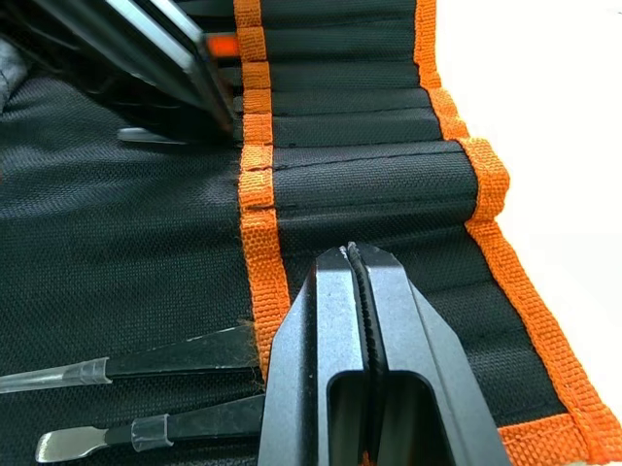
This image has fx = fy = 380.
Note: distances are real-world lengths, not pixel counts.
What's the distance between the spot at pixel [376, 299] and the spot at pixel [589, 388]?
6.3cm.
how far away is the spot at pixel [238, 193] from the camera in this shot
11.4cm.
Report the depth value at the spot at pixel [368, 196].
11.4cm.
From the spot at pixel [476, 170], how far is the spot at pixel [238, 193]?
7.4cm.
